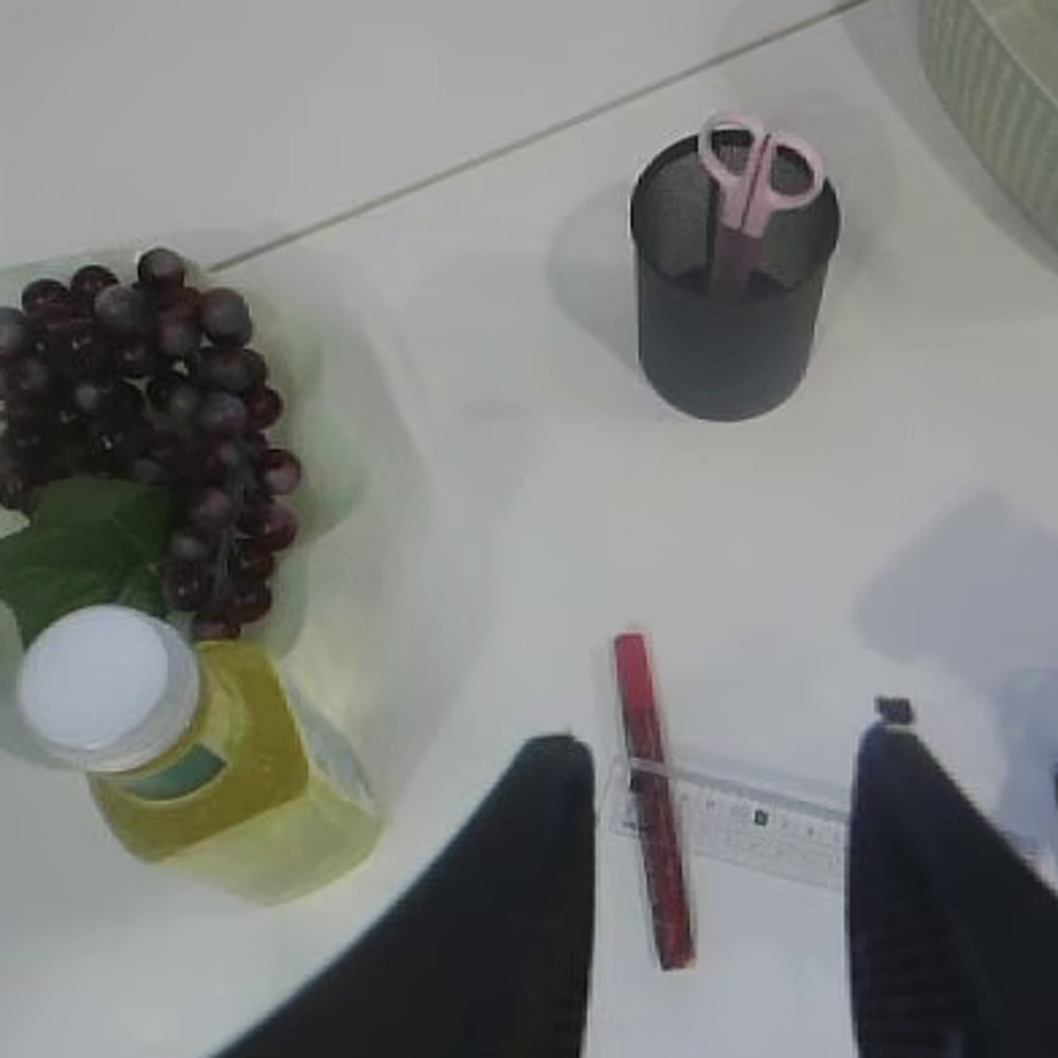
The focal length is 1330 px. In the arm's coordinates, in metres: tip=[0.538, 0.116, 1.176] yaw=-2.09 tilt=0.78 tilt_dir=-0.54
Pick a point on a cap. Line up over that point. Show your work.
Cap: pixel (112, 675)
Spot straight below the gripper: (673, 1009)
Error right in the picture: about -0.145 m
Error up in the picture: about 0.069 m
Picture right, in the arm's axes = (cos(yaw), sin(yaw)) = (cos(-2.09), sin(-2.09)) = (-0.496, -0.868)
Picture up, in the arm's axes = (-sin(yaw), cos(yaw)) = (0.868, -0.496)
Move = error right * picture right + error up * picture up = -0.145 * (-0.496, -0.868) + 0.069 * (0.868, -0.496) = (0.132, 0.092) m
Target = tip + move = (0.538, 0.116) + (0.132, 0.092) = (0.670, 0.208) m
Length of the move = sqrt(0.132^2 + 0.092^2) = 0.161 m
Lined up before the move (within 0.02 m)? 0.161 >= 0.02, so no
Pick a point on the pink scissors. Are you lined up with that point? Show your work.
Pink scissors: pixel (756, 201)
Spot straight below the gripper: (673, 1009)
Error right in the picture: about 0.026 m
Error up in the picture: about 0.303 m
Picture right, in the arm's axes = (cos(yaw), sin(yaw)) = (cos(-2.09), sin(-2.09)) = (-0.496, -0.868)
Picture up, in the arm's axes = (-sin(yaw), cos(yaw)) = (0.868, -0.496)
Move = error right * picture right + error up * picture up = 0.026 * (-0.496, -0.868) + 0.303 * (0.868, -0.496) = (0.250, -0.173) m
Target = tip + move = (0.538, 0.116) + (0.250, -0.173) = (0.788, -0.057) m
Length of the move = sqrt(0.250^2 + (-0.173)^2) = 0.304 m
Lined up (within 0.02 m)? 0.304 >= 0.02, so no
